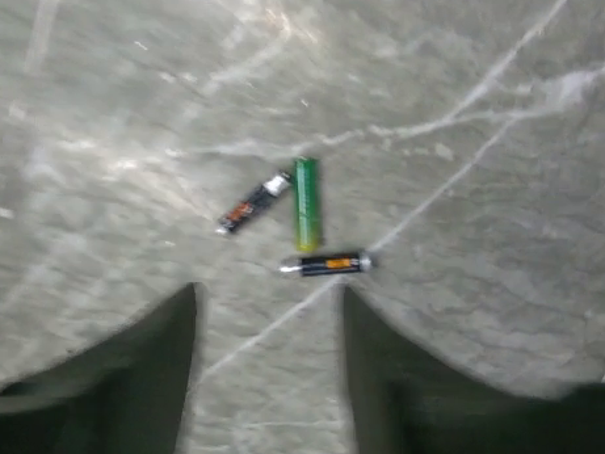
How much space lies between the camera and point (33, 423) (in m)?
0.054

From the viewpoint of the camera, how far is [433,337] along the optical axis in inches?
9.82

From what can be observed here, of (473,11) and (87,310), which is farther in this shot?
(87,310)

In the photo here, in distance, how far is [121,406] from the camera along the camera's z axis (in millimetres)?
82

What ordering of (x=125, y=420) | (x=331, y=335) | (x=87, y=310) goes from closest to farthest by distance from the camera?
(x=125, y=420) < (x=331, y=335) < (x=87, y=310)

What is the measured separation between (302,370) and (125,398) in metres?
0.189

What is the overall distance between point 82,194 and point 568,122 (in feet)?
0.762

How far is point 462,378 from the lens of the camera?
0.083 meters

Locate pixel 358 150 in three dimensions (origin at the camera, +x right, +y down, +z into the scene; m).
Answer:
(0.025, -0.035, 0.236)

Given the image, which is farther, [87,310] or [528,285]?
[87,310]

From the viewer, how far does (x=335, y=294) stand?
0.829 feet

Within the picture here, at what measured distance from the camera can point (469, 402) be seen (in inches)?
2.61

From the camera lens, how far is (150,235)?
26.3cm

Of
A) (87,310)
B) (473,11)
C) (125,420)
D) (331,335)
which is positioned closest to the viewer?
(125,420)

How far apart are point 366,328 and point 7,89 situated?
242 mm

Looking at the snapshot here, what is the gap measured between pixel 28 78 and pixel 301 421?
0.226 metres

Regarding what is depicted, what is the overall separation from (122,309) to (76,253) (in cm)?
3.8

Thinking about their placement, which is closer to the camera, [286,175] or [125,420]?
[125,420]

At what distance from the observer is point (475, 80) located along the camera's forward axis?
0.725 ft

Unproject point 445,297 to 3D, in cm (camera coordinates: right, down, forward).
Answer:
(6.7, 3.3, 24.4)

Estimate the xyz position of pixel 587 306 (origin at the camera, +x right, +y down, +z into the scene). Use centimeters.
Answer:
(12.8, 3.6, 23.4)

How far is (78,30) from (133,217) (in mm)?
94

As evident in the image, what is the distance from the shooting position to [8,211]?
0.899 ft
